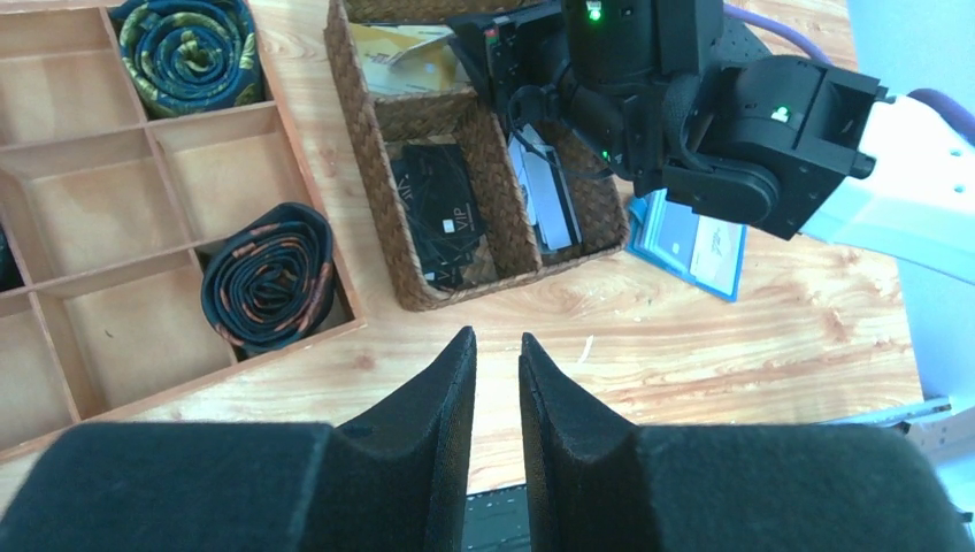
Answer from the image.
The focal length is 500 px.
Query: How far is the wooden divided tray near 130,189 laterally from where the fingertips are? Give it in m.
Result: 0.261 m to the left.
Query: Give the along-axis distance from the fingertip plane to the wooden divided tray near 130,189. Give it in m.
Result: About 0.185 m.
